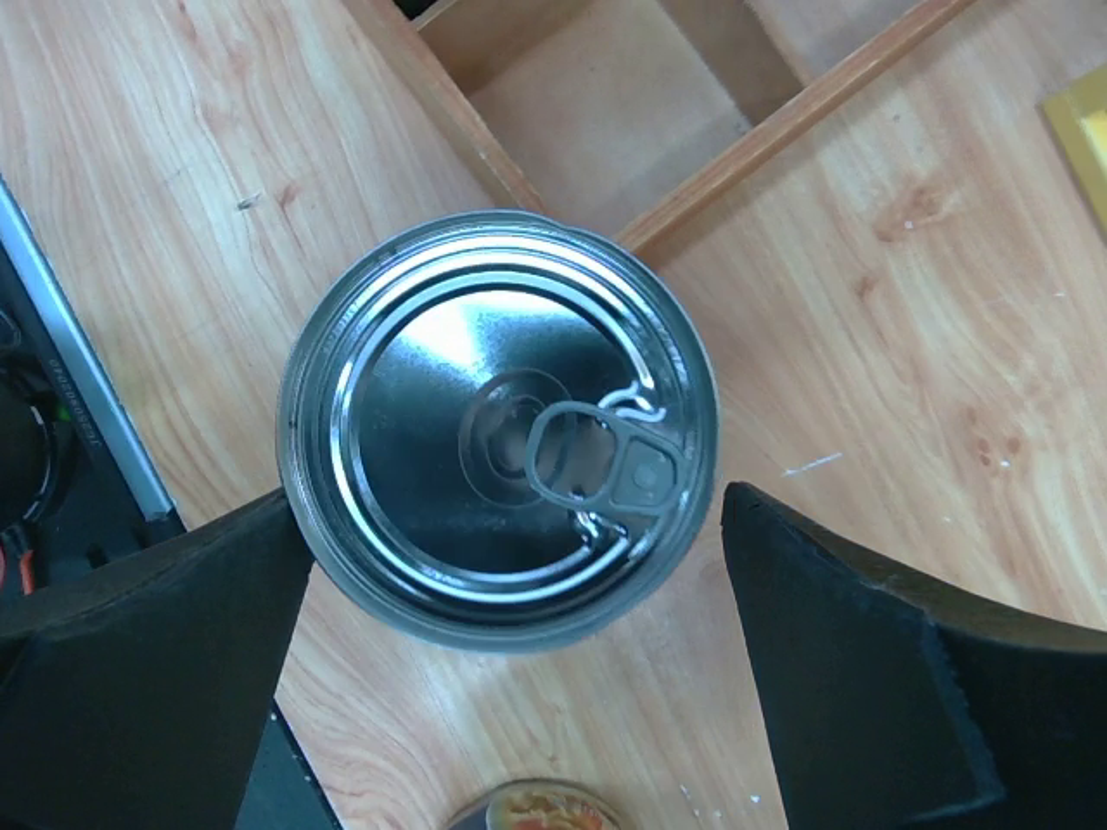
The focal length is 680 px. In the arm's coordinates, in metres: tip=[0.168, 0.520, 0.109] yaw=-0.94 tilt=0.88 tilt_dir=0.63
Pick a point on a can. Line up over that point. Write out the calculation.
Can: pixel (497, 427)
Spot straight below the gripper: (519, 498)
Gap right in the picture ≈ -0.003 m
Gap up in the picture ≈ 0.016 m
Picture right, in the arm's axes = (cos(yaw), sin(yaw)) = (cos(-0.94), sin(-0.94)) = (0.590, -0.808)
Picture up, in the arm's axes = (-sin(yaw), cos(yaw)) = (0.808, 0.590)
Move = gap right × picture right + gap up × picture up = -0.003 × (0.590, -0.808) + 0.016 × (0.808, 0.590) = (0.011, 0.012) m
Target = tip + move = (0.168, 0.520) + (0.011, 0.012) = (0.179, 0.532) m
Length of the move = √(0.011² + 0.012²) = 0.016 m
Lined up already (within 0.02 m)? 0.016 < 0.02, so yes
